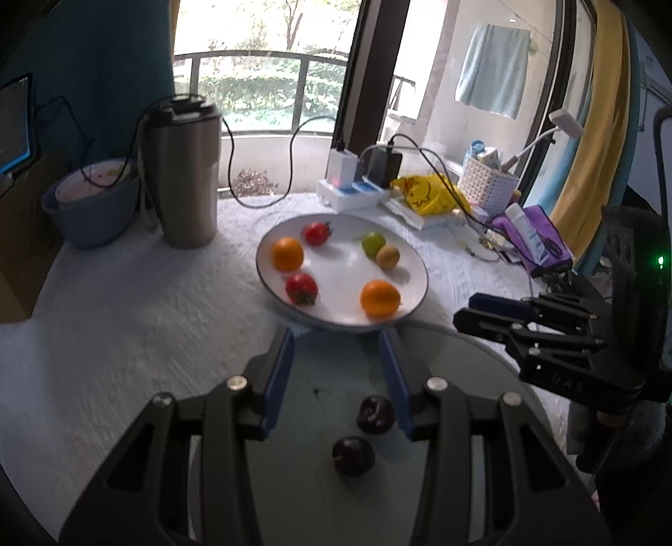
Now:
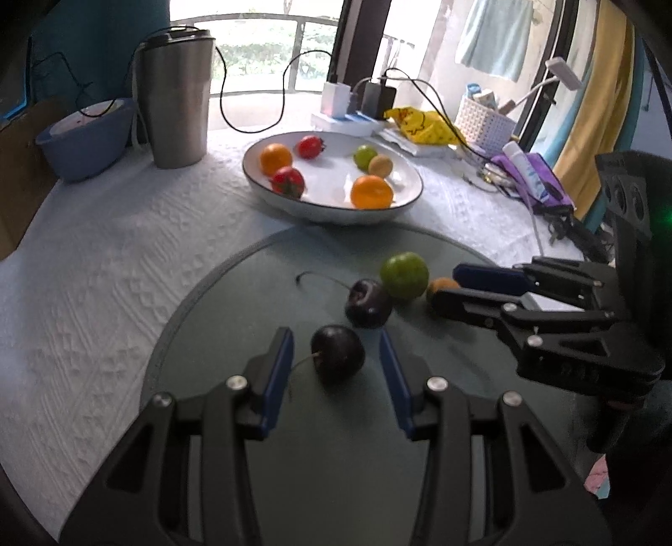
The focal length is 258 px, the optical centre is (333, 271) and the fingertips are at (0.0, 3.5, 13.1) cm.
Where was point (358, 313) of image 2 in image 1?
[368, 426]
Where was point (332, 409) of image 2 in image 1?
[349, 496]
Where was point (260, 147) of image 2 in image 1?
[272, 239]
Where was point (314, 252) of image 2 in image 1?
[328, 362]
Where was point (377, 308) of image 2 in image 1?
[384, 419]
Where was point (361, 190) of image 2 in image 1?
[370, 296]
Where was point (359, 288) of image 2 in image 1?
[368, 404]
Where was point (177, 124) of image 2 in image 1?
[186, 205]
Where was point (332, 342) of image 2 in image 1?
[350, 449]
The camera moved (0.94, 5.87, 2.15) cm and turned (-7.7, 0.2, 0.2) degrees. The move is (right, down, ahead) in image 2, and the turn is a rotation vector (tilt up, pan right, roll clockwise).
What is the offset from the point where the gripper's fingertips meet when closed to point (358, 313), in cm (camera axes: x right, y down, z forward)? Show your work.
Match in image 1: (368, 426)
Lens distortion: too large to triangulate
Depth by eye ≈ 13.6 cm
Right of the camera = (x − centre x) × depth / focal length = (358 − 333) × 13.6 / 258 = 1.3 cm
Down from the camera = (y − centre y) × depth / focal length = (313 − 271) × 13.6 / 258 = 2.2 cm
Offset = (right, down, depth) − fingertips = (1.3, 2.2, 13.6) − (0.0, 3.5, 13.1) = (1.3, -1.3, 0.5) cm
Between the fingers? maybe
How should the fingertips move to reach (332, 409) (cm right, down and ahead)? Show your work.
Match in image 1: (349, 496)
Lens distortion: too large to triangulate
Depth by eye ≈ 11.6 cm
Right of the camera ≈ -0.1 cm
Down from the camera ≈ 6.9 cm
Offset = (right, down, depth) − fingertips = (-0.1, 6.9, 11.6) − (0.0, 3.5, 13.1) = (-0.1, 3.4, -1.5) cm
Between the fingers? no
